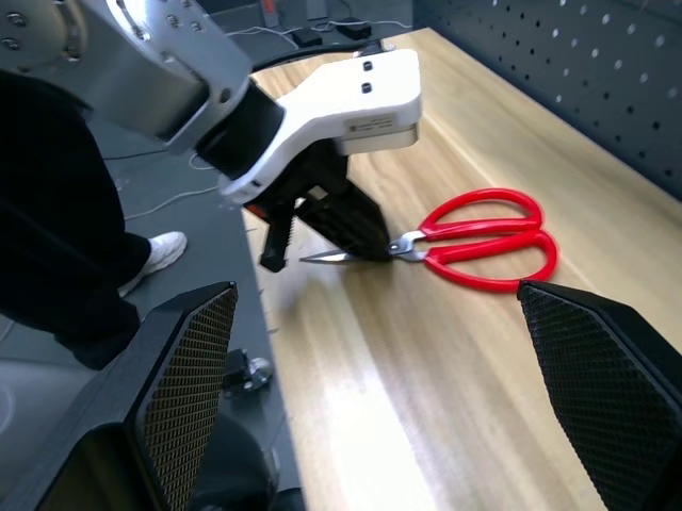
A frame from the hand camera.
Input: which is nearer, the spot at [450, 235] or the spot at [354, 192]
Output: The spot at [354, 192]
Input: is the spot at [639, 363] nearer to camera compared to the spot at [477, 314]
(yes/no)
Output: Yes
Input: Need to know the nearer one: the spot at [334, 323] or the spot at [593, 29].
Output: The spot at [334, 323]
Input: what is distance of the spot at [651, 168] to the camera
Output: ~29.4 centimetres
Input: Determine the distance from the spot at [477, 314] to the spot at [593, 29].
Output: ~23.8 centimetres
